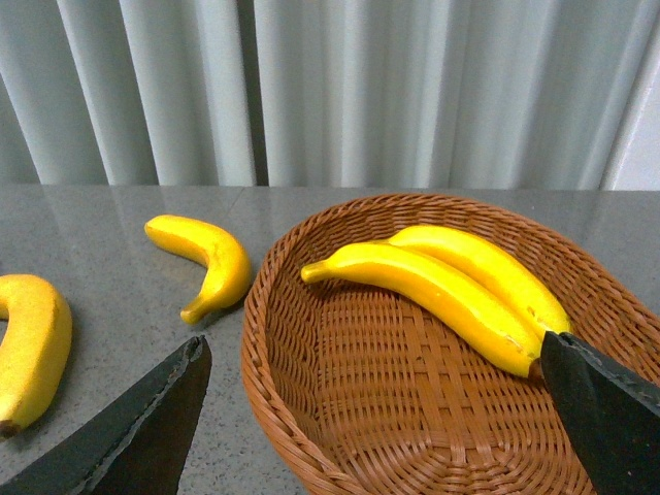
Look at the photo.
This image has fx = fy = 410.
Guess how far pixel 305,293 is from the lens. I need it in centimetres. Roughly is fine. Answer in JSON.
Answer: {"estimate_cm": 35}
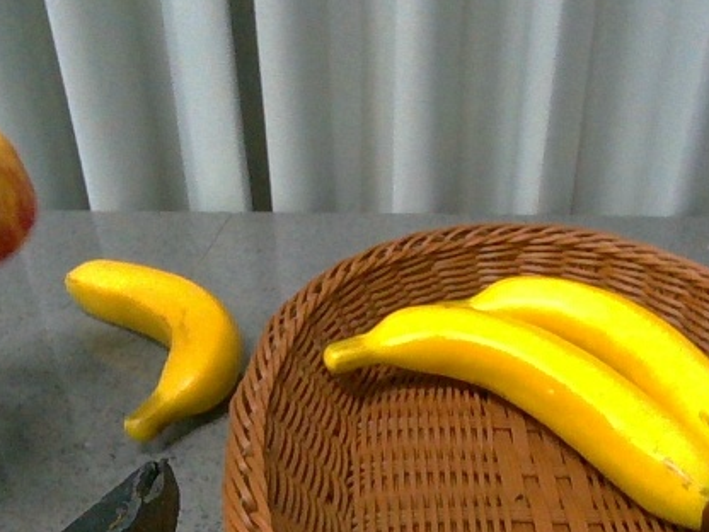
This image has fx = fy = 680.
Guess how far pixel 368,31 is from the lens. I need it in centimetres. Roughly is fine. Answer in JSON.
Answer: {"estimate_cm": 61}
